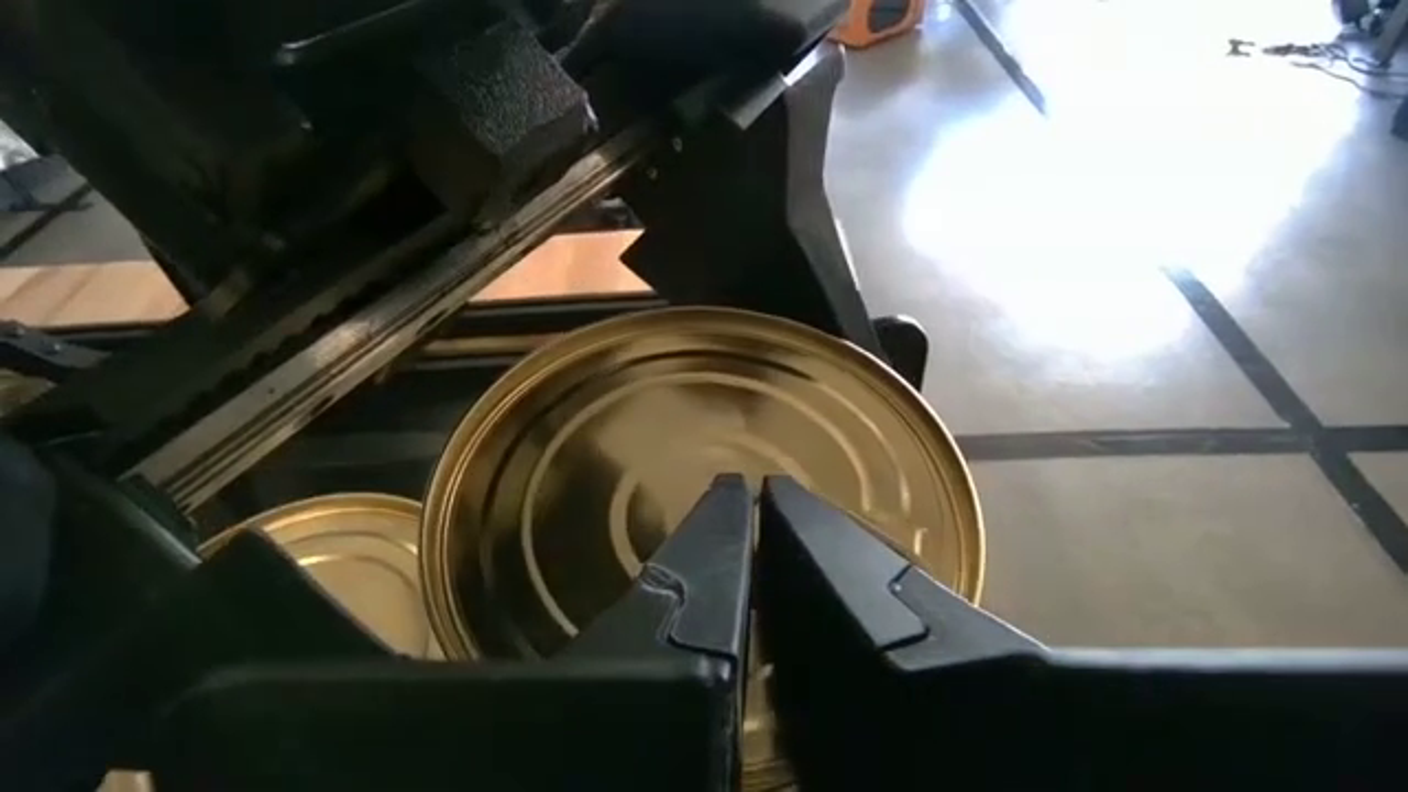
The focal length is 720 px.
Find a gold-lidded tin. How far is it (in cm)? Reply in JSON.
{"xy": [672, 397], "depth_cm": 12.6}
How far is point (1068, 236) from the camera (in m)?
1.993
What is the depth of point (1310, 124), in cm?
238.0
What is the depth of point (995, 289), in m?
1.838
